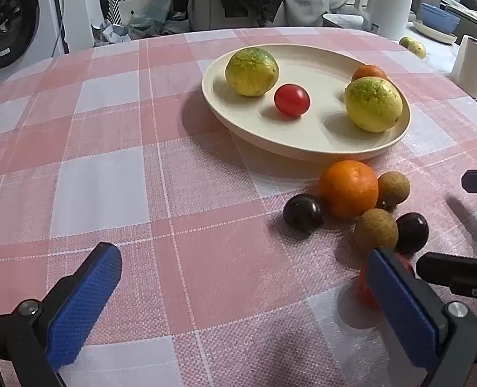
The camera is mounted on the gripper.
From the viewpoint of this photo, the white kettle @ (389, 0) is 0.632 meters away.
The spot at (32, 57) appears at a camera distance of 1.036 meters.
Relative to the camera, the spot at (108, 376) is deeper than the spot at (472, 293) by 0.024 meters.
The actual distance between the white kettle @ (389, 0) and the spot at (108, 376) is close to 0.970 meters.
